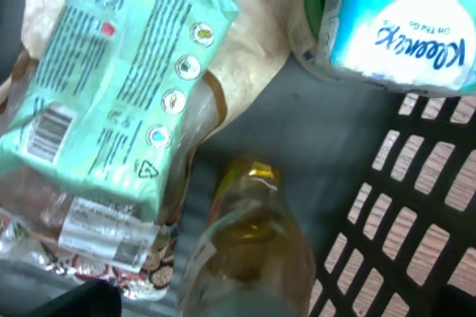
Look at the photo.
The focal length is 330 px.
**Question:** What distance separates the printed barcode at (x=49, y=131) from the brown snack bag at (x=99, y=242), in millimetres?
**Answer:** 71 mm

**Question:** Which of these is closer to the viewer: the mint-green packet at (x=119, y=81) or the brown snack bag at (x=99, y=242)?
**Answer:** The mint-green packet

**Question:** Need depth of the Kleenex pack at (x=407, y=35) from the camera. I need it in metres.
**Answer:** 0.10 m

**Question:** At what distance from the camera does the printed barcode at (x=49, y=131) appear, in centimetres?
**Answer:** 15 cm

